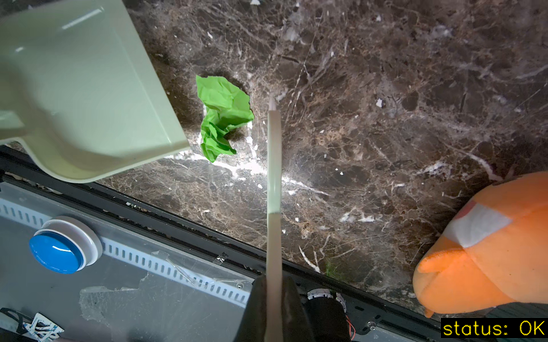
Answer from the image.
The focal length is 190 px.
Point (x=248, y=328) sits 2.4 inches from the camera.
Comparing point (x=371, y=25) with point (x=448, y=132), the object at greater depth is point (x=448, y=132).
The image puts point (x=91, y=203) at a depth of 11.2 inches.
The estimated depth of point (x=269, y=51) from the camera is 7.4 inches.
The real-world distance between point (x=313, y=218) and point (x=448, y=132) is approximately 6.7 inches.
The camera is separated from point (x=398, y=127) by 8.1 inches.
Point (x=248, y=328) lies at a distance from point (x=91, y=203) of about 13.5 inches.
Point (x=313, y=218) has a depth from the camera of 10.2 inches.
